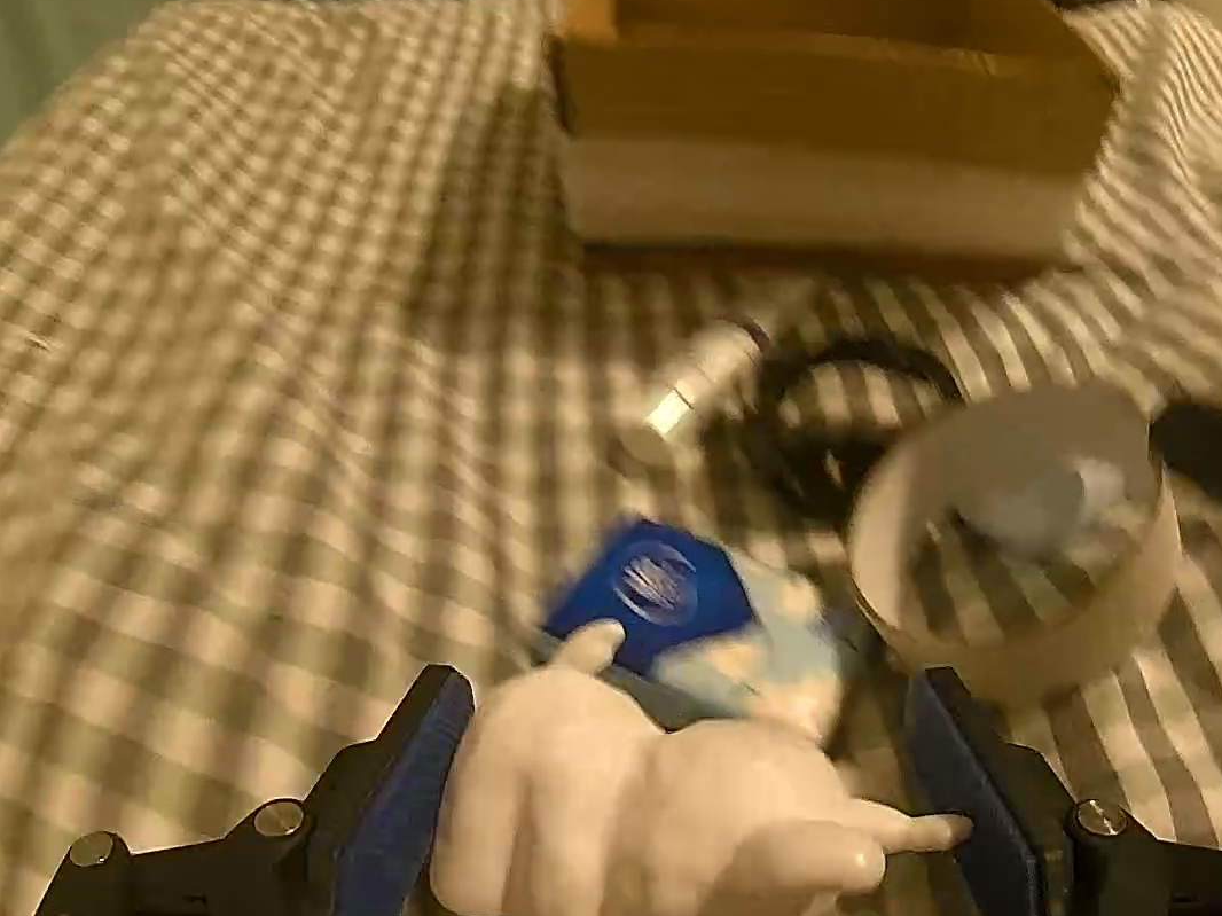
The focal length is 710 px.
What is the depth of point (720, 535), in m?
0.207
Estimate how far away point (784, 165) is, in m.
0.234
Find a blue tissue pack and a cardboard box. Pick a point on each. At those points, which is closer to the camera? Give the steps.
Blue tissue pack: pixel (723, 636), depth ≈ 15.8 cm
Cardboard box: pixel (749, 87), depth ≈ 20.8 cm
Depths: 15.8 < 20.8
Closer: blue tissue pack
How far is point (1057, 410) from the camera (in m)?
0.166
